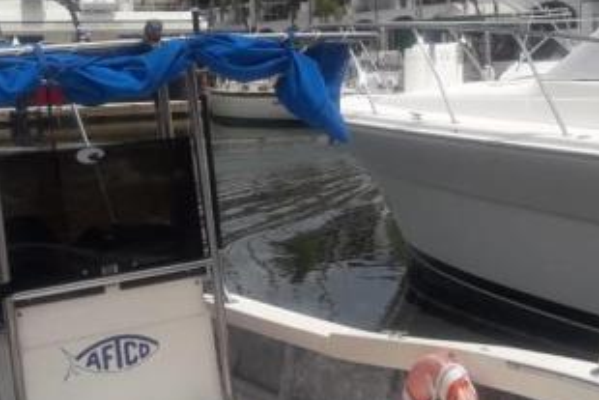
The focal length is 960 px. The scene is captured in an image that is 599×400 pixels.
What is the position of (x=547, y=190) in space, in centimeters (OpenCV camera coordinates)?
(199, -8, 759)

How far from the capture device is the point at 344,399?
15.6 feet

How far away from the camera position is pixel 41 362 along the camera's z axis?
3970 millimetres

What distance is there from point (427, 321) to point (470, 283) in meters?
0.74

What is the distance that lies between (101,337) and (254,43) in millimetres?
1382

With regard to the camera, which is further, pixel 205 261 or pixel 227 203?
pixel 227 203

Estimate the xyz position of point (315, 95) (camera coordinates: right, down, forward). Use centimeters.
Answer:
(7, -43, 399)

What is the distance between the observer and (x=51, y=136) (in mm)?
4015

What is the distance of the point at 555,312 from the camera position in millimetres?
8228

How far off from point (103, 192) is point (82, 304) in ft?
1.56

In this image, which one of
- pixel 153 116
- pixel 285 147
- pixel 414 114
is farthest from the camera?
pixel 285 147

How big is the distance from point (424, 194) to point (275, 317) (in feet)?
14.7

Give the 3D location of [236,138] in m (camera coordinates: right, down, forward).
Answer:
(-1.69, -1.67, 26.61)

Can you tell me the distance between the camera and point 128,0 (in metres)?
35.7

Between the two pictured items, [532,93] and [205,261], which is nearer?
[205,261]

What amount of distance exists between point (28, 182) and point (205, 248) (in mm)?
819

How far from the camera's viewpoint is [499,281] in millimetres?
8684

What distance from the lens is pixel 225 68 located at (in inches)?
153

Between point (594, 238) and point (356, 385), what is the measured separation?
3524mm

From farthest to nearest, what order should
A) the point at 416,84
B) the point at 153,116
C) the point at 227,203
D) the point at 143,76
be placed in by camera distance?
the point at 227,203 → the point at 416,84 → the point at 153,116 → the point at 143,76

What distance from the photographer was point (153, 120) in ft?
14.5

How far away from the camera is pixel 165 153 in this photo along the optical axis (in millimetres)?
4263
